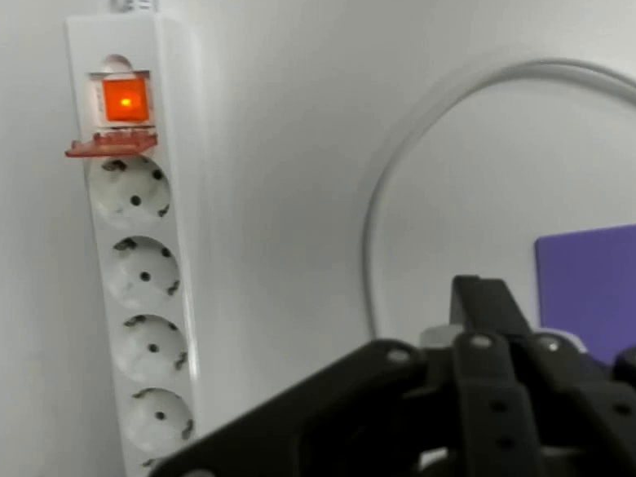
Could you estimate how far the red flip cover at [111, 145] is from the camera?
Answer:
29.8cm, roughly.
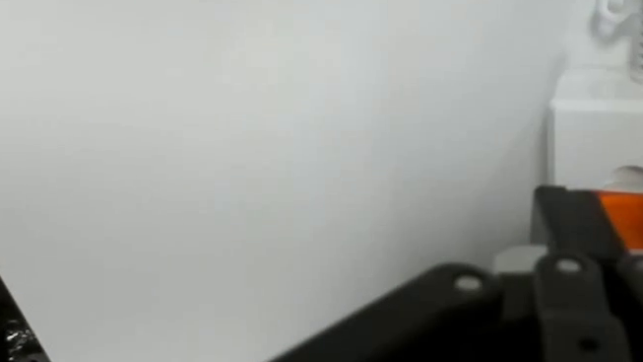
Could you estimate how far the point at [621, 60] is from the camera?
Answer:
21.0cm, roughly.
